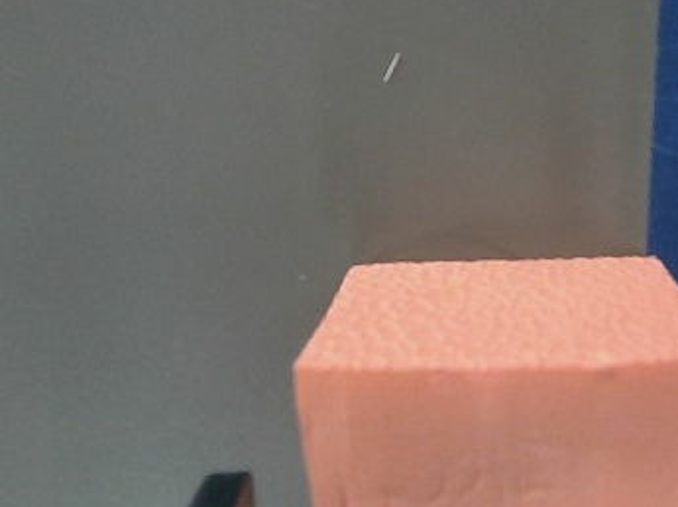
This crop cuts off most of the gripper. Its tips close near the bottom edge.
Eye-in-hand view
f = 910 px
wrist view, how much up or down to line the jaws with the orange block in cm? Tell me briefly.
Around 2.8 cm up, I think.
